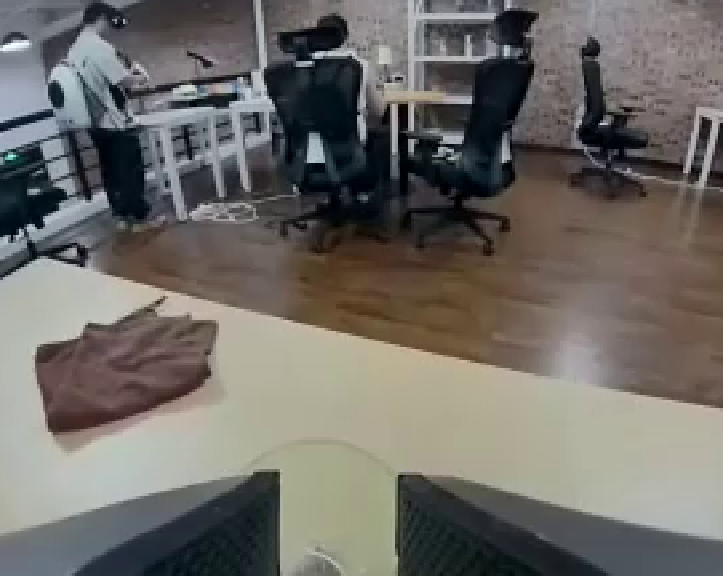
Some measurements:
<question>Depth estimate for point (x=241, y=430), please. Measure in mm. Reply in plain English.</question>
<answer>The depth of point (x=241, y=430) is 294 mm.</answer>
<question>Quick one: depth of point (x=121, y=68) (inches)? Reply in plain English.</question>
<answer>Looking through the camera, point (x=121, y=68) is about 80.3 in away.</answer>
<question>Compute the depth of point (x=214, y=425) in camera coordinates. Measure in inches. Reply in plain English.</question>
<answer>The estimated depth of point (x=214, y=425) from the camera is 11.7 in.</answer>
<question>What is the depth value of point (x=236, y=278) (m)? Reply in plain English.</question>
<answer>Measured from the camera, point (x=236, y=278) is 2.052 m away.</answer>
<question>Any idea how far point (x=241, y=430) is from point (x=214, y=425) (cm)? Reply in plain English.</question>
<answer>The direct distance between point (x=241, y=430) and point (x=214, y=425) works out to 2.4 cm.</answer>
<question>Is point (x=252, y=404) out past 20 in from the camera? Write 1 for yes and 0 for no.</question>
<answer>0</answer>
